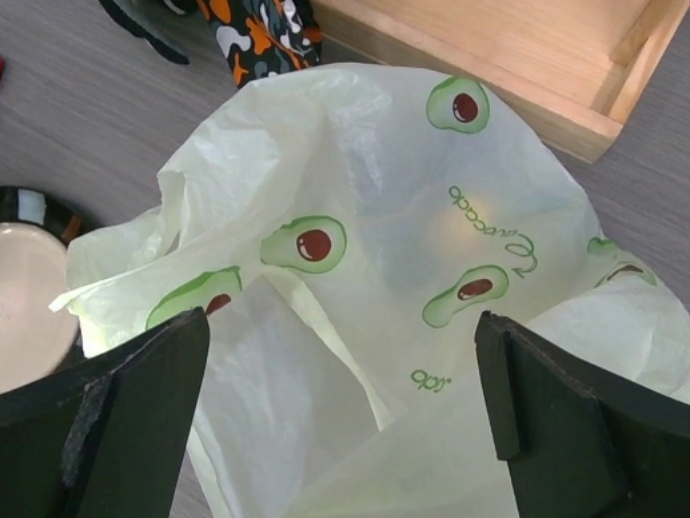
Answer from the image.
### What's the camera's distance to the point at (139, 155), in inches?
19.7 in

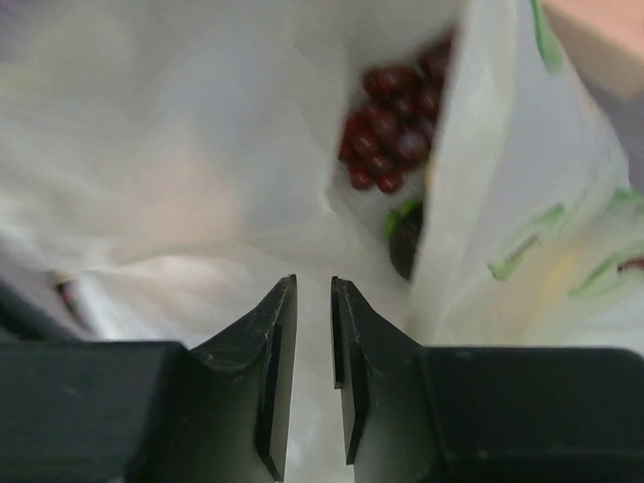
### What's the camera's distance to the point at (430, 125), in inches?
11.8 in

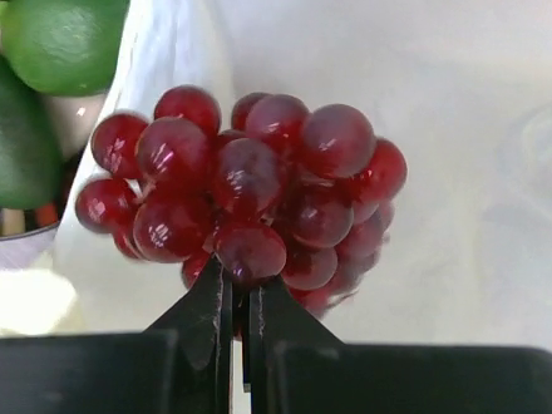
### What's the camera's distance to the point at (320, 161), in inches?
5.3 in

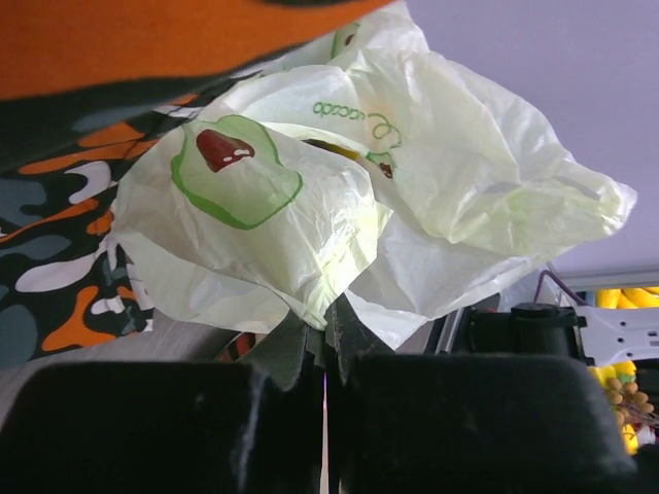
### What's the camera's distance to the point at (408, 343), in inches?
19.5 in

